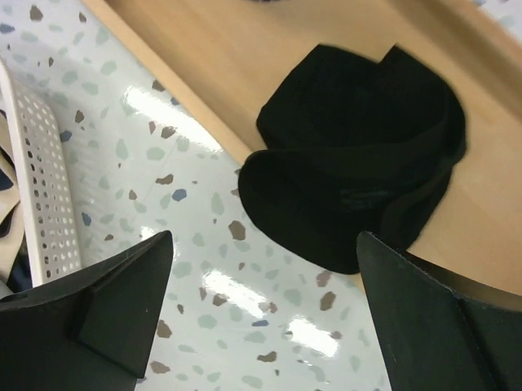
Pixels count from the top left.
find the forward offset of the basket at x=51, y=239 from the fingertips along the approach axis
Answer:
Approximately 3in.
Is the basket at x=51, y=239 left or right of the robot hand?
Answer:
Left, I think.
